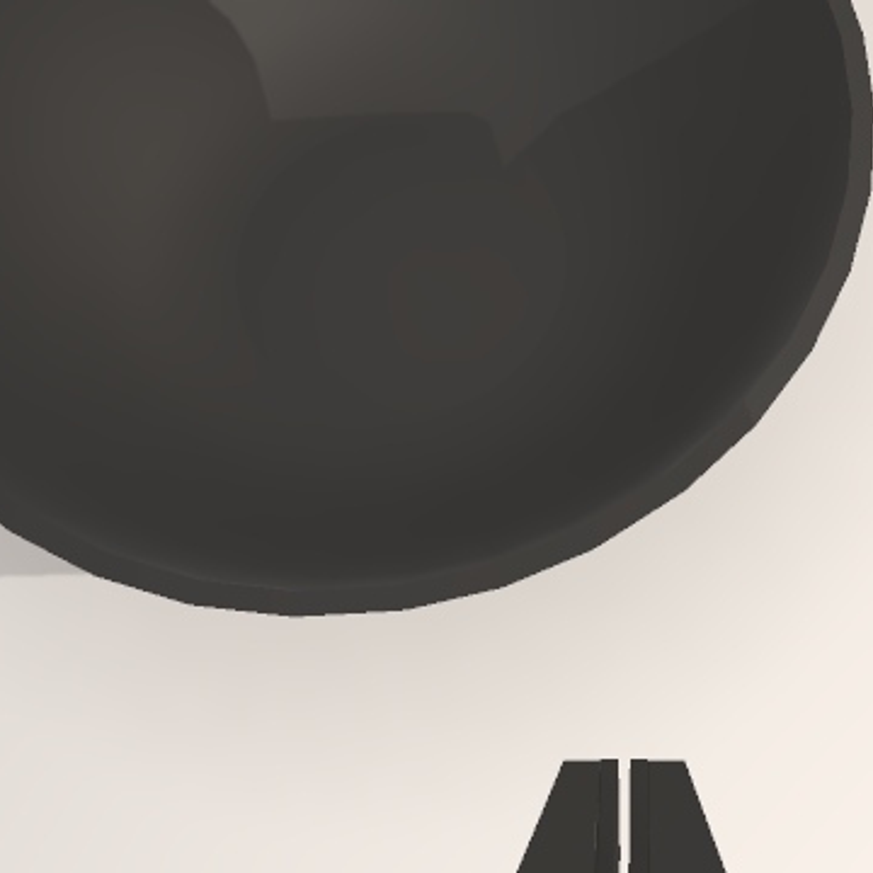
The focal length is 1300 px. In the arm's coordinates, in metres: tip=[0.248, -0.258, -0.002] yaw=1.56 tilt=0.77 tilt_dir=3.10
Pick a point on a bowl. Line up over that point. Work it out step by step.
Bowl: at (340, 270)
Going straight down, the gripper lands at: (619, 839)
Offset right in the picture ≈ -0.046 m
Offset up in the picture ≈ 0.088 m
Picture right, in the arm's axes = (cos(yaw), sin(yaw)) = (cos(1.56), sin(1.56)) = (0.011, 1.000)
Picture up, in the arm's axes = (-sin(yaw), cos(yaw)) = (-1.000, 0.011)
Move = offset right × picture right + offset up × picture up = -0.046 × (0.011, 1.000) + 0.088 × (-1.000, 0.011) = (-0.089, -0.045) m
Goal = tip + move = (0.248, -0.258) + (-0.089, -0.045) = (0.159, -0.303) m
Distance to move = √((-0.089)² + (-0.045)²) = 0.100 m
Lined up to begin with (within 0.02 m)? 0.100 ≥ 0.02, so no
